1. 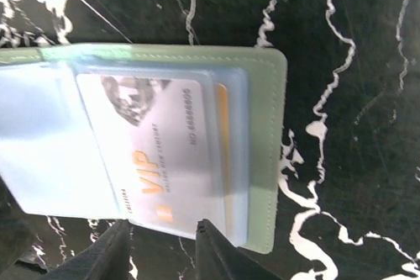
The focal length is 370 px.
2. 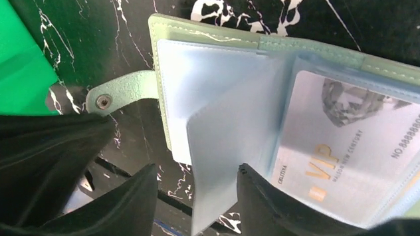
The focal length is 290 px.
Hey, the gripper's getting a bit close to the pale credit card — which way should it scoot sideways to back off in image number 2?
left
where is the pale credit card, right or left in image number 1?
left
